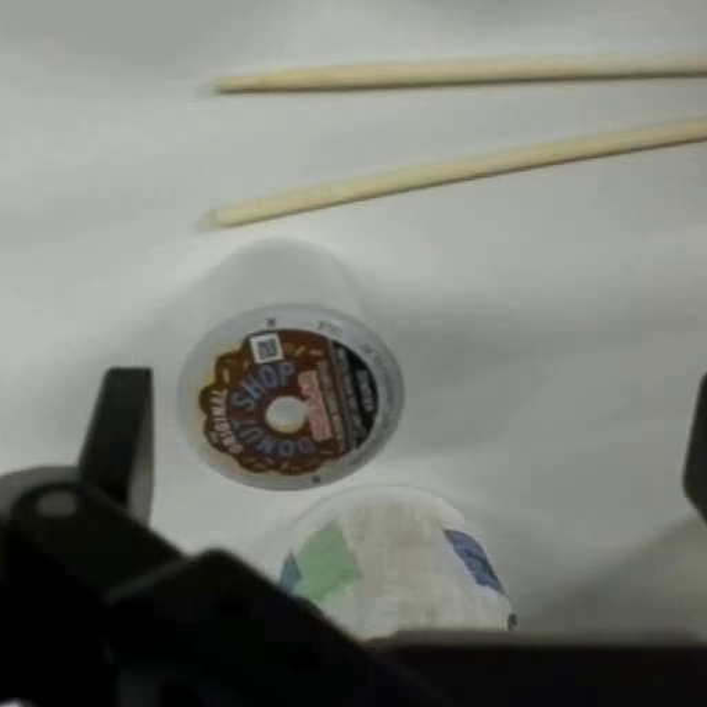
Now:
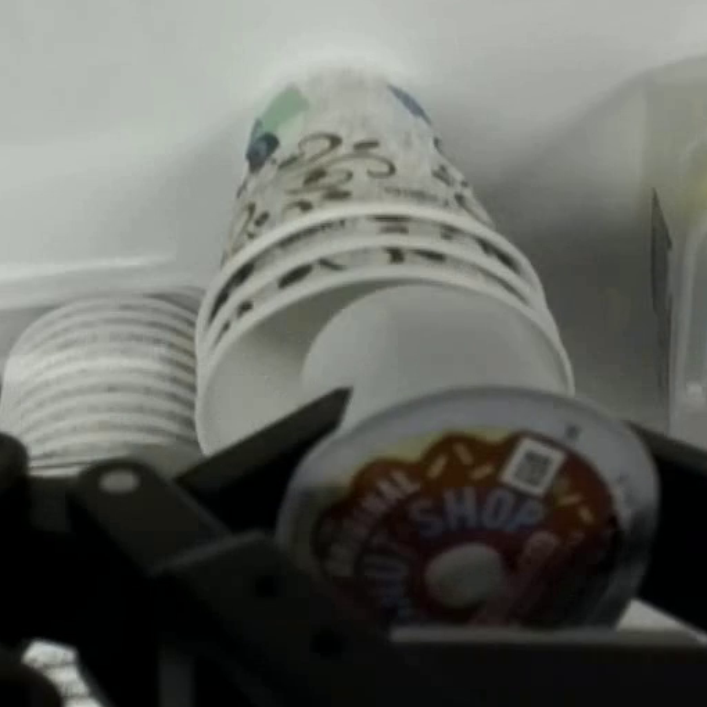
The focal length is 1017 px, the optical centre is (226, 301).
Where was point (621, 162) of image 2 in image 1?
[700, 583]
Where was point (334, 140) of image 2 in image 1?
hidden
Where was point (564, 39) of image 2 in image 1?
[636, 470]
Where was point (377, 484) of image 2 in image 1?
moved
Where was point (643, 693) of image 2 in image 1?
on the gripper
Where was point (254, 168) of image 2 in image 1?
hidden
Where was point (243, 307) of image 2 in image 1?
out of view
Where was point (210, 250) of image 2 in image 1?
hidden
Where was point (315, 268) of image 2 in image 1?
out of view
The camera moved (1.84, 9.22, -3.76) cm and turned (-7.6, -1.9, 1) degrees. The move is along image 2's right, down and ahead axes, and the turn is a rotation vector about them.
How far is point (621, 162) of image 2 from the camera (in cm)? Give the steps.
Same point in image 1: (700, 583)
Lens distortion: small
Corrected for the turn = (700, 583) rotated by (7.6, 1.9, -1) degrees = (732, 437)
Shift in y = 437 − 162 = 275 px
Pixels from centre = 437 − 301 = 136 px
Depth = (focal length × move down − pixels from centre × move ahead) ÷ shift = (1017 × 9.22 − 136 × (-3.76)) ÷ 275 = (9376.74 − (-511.36)) ÷ 275 = 9888.1 ÷ 275 = 36.0 cm
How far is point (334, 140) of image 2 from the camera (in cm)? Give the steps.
Same point in image 1: hidden, so can't triangulate
Depth by eye ≈ 27.4 cm
